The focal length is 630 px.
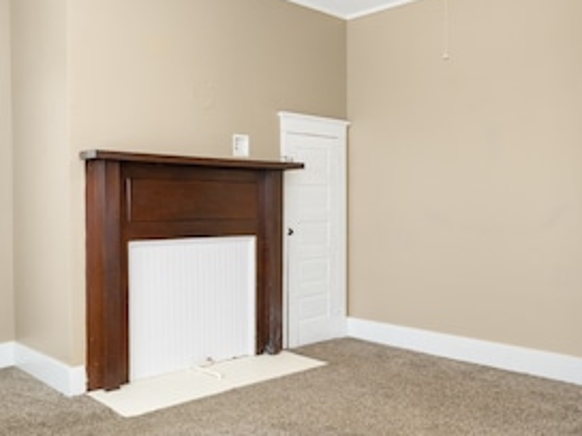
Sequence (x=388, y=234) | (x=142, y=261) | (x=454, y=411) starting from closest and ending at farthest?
(x=454, y=411) < (x=142, y=261) < (x=388, y=234)

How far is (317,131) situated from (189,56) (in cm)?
136

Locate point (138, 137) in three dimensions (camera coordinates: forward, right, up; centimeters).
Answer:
(426, -103, 54)

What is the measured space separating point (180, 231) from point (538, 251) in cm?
249

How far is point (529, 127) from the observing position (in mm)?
4389

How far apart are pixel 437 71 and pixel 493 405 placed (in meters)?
2.59

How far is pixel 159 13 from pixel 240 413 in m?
2.73

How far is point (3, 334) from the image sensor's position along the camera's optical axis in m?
4.62

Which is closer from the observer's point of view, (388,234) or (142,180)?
(142,180)

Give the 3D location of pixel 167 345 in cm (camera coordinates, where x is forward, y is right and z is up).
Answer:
(438, -85, -88)

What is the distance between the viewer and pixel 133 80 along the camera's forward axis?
4242 millimetres

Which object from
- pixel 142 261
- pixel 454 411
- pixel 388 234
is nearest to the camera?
pixel 454 411

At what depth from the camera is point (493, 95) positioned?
4586 mm

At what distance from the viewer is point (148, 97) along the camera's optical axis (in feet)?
14.2

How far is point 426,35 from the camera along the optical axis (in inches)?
197

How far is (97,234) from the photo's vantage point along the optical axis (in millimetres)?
4001

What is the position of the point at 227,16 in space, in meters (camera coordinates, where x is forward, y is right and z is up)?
(4.77, -0.48, 1.54)

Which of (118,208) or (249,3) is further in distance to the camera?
(249,3)

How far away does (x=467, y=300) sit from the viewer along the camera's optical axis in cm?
476

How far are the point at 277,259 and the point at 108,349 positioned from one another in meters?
1.50

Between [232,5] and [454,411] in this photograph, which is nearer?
[454,411]

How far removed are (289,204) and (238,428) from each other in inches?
89.1

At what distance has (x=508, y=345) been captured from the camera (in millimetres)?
4492
